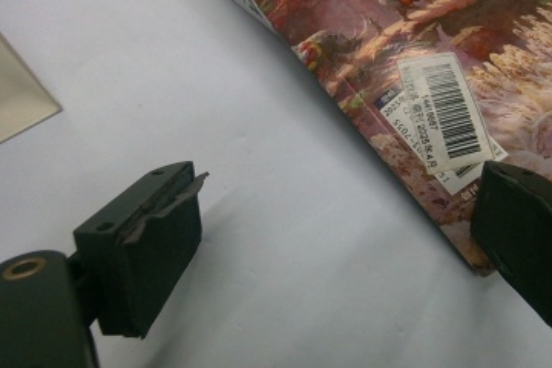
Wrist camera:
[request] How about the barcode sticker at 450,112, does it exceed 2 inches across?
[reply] nope
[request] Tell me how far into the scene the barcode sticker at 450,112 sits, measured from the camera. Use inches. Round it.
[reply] 5
